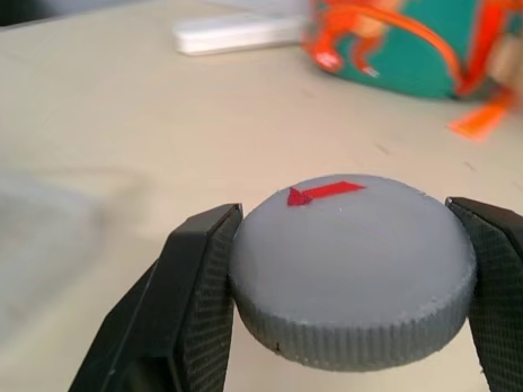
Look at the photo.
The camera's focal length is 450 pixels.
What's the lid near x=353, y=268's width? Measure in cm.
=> ~4.6 cm
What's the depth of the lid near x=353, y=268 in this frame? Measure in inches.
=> ~3.1 in
